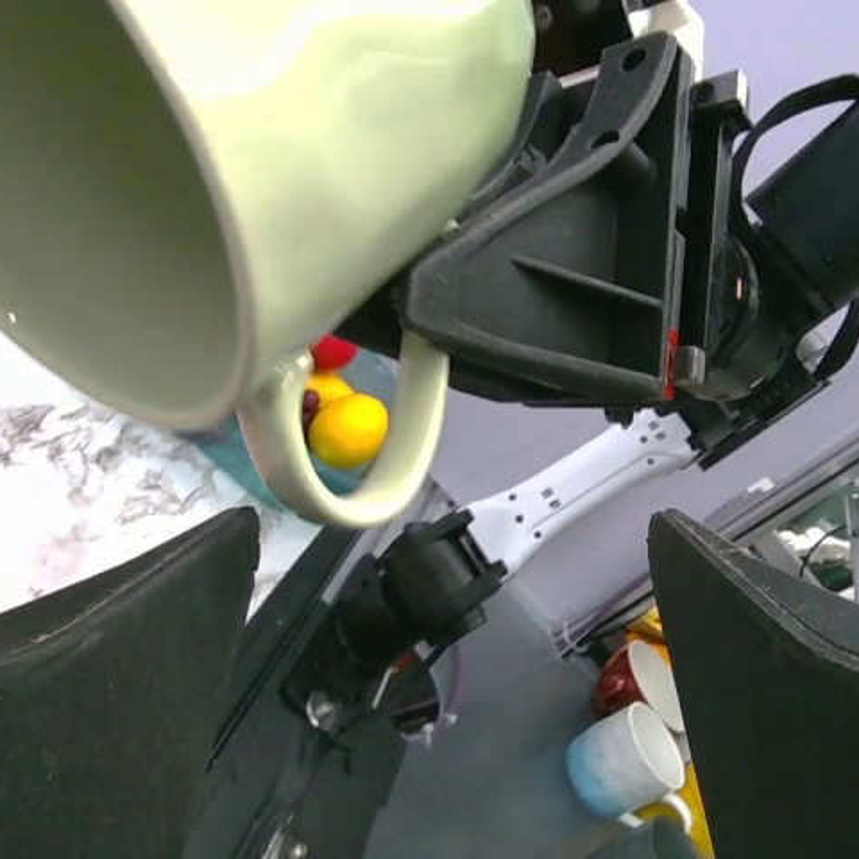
<question>Would cropping away the left half of this picture keep the handle at (271, 412) in view?</question>
<answer>No</answer>
<question>If the left and right halves of the photo were swapped, would the handle at (271, 412) end up in the left half?</question>
<answer>No</answer>
<question>If each half of the frame held a separate inventory, which half's inventory, left or right, would contain the pale green ceramic mug at (163, 188)?</question>
<answer>Left</answer>
